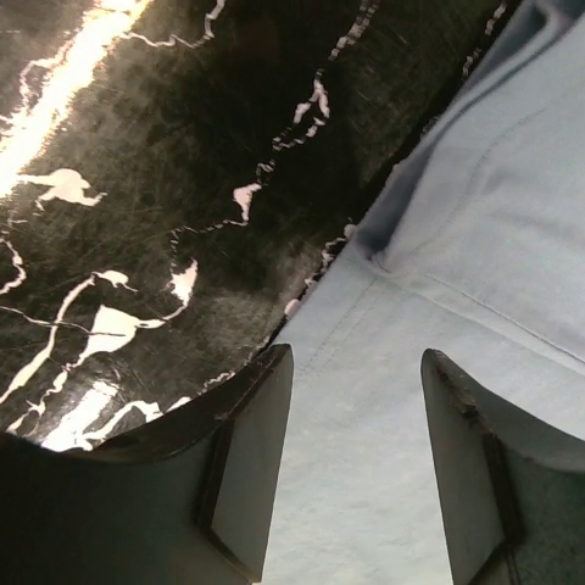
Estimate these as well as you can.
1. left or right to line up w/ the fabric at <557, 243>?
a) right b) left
a
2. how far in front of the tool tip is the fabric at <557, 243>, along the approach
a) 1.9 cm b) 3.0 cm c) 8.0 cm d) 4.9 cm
d
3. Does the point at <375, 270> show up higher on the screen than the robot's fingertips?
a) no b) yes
b
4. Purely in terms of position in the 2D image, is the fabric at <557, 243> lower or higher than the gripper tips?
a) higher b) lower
a
